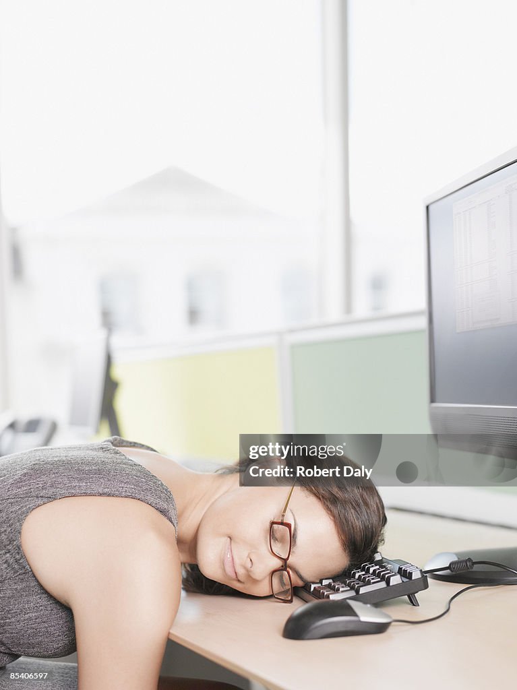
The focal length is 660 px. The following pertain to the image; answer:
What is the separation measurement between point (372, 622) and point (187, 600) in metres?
0.32

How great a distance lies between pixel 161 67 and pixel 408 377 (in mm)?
1702

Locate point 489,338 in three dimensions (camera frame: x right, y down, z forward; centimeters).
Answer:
(36, -1, 104)

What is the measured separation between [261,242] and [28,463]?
40.9ft

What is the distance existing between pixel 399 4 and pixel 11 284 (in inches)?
74.2

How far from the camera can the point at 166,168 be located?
2.70 metres

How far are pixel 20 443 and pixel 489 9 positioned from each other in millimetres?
2107

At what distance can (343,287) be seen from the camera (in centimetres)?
262

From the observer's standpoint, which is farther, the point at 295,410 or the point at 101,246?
the point at 101,246

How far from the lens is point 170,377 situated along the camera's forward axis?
251cm

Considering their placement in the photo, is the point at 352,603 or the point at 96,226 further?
the point at 96,226

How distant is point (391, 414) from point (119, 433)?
42.9 inches

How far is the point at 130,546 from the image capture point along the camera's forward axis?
2.53ft

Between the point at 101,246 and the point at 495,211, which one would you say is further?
the point at 101,246

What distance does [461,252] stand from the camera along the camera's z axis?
112 cm

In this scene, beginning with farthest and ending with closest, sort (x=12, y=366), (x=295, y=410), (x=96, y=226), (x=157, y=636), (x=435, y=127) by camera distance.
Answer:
(x=96, y=226)
(x=12, y=366)
(x=435, y=127)
(x=295, y=410)
(x=157, y=636)

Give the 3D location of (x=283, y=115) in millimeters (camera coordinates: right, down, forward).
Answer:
(103, -945, 2719)

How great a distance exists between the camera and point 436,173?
2273 millimetres

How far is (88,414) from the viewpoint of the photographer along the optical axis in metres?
2.36

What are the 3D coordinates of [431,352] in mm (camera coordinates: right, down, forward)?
(321, 13, 1226)

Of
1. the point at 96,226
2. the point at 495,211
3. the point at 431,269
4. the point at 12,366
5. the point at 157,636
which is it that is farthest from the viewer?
the point at 96,226

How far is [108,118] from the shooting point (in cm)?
257

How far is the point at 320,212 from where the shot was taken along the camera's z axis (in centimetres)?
273
